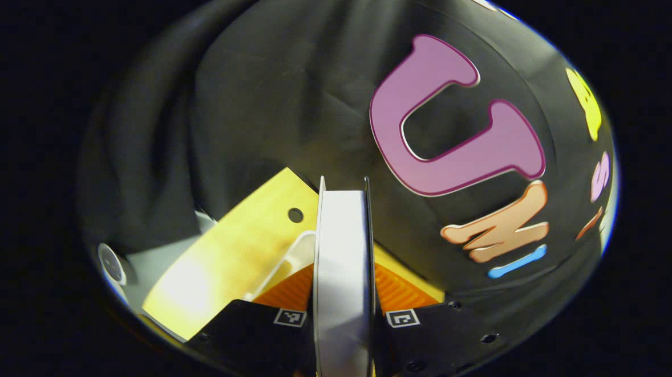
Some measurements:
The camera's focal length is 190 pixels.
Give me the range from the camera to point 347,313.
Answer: 90 millimetres
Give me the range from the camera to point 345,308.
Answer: 92 millimetres
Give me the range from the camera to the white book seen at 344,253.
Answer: 120 millimetres
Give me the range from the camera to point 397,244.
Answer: 511 millimetres
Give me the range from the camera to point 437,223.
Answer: 389 millimetres
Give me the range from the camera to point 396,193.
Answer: 399 millimetres
